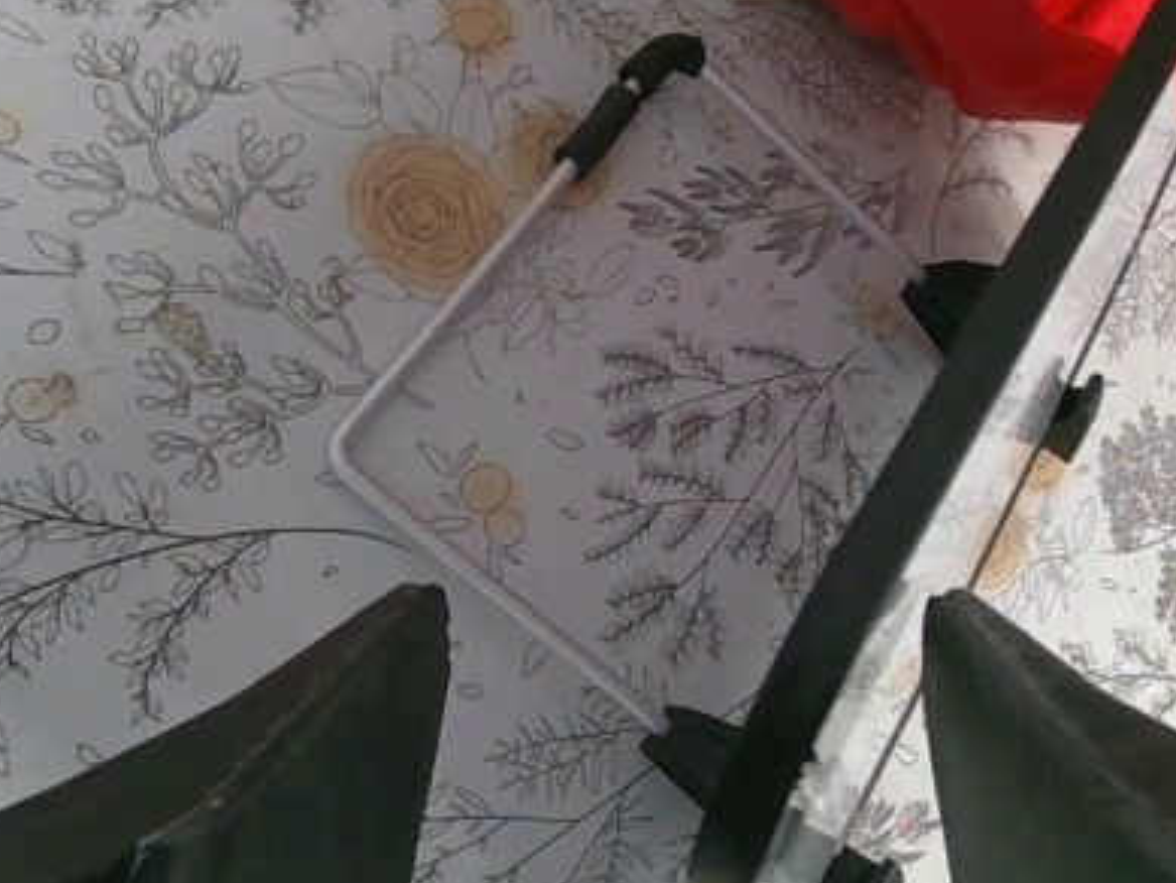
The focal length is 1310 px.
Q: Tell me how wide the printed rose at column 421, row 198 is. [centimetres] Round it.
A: 3 centimetres
